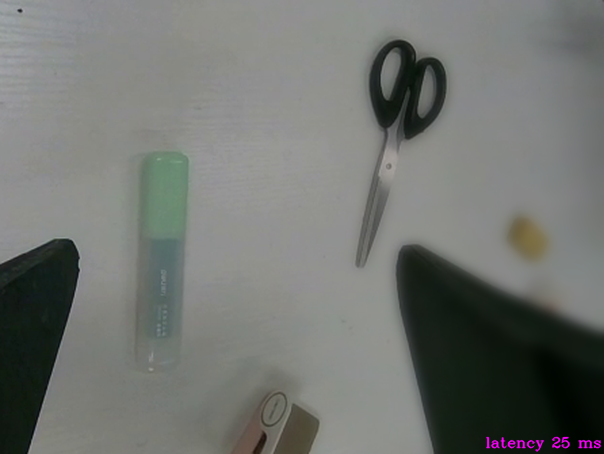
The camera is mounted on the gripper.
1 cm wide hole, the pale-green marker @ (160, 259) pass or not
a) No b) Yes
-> a
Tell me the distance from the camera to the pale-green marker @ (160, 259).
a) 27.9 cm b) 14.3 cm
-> a
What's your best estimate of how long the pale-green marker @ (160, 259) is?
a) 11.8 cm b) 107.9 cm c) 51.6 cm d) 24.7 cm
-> a
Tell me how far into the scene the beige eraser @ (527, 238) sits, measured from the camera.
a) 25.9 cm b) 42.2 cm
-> b
